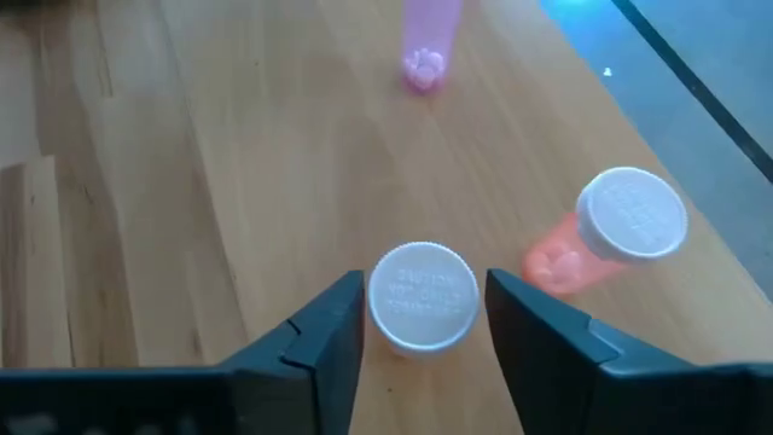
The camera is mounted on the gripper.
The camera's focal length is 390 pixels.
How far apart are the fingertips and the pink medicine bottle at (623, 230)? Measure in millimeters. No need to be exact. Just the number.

52

